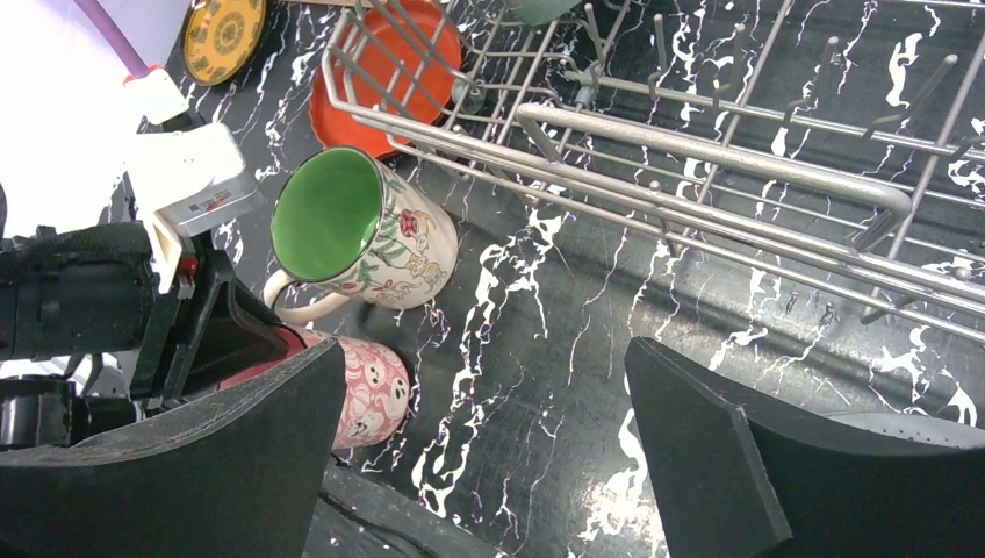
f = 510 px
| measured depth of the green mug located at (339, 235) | 16 inches |
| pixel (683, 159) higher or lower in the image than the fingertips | Higher |
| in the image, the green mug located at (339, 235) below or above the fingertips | Above |
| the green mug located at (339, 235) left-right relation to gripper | Left |
